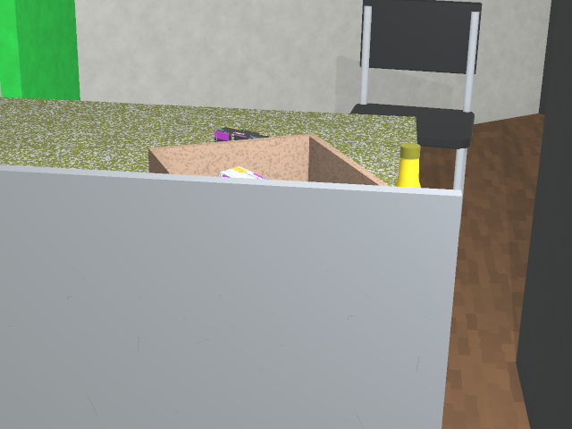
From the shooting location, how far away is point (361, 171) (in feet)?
5.02

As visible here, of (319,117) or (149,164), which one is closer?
(149,164)

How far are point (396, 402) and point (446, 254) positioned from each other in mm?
194

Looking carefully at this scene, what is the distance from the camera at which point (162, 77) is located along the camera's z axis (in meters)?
4.04

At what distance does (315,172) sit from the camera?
5.579 ft

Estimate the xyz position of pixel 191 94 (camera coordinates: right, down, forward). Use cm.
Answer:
(-40.3, -51.3, 414.5)

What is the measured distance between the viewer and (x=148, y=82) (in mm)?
4019

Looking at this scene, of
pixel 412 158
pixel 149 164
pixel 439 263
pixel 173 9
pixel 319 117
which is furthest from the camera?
pixel 173 9

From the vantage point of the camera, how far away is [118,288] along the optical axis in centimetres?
110.9

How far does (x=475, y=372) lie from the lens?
8.800 feet

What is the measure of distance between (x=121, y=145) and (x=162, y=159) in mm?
683

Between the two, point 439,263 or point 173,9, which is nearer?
point 439,263

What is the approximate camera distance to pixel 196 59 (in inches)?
161.61

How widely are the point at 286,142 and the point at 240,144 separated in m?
0.08

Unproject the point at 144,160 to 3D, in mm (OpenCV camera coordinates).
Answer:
(-309, -118, 2119)

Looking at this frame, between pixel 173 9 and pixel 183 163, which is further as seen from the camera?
pixel 173 9

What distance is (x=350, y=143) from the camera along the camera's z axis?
7.456 feet

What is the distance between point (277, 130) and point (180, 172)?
744 mm

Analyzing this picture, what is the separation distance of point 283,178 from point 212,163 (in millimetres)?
138

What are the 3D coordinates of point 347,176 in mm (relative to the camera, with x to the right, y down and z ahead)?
(99, -62, 1576)

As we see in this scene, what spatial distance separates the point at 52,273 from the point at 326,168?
0.65m

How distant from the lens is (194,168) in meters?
1.65

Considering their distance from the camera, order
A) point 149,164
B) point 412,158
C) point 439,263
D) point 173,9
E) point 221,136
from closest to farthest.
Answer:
point 439,263
point 412,158
point 149,164
point 221,136
point 173,9
